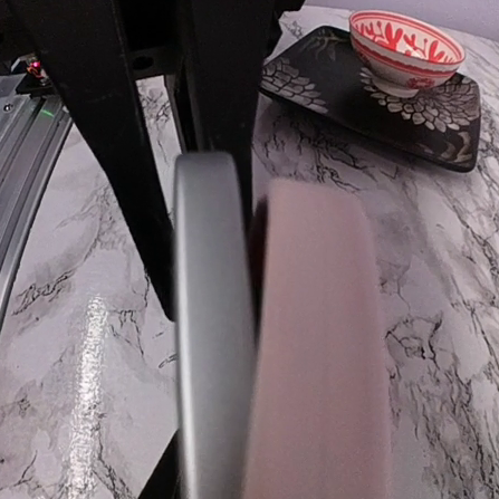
Hey, is the bowl at pixel <409, 56> within 200 millimetres of your fingertips right now?
No
How far away along the pointing direction is the black plate at pixel <319, 74> from the gripper fingertips?
317 millimetres
What direction, left or right, puts the gripper in line with the black plate at pixel <319, 74>?
Right
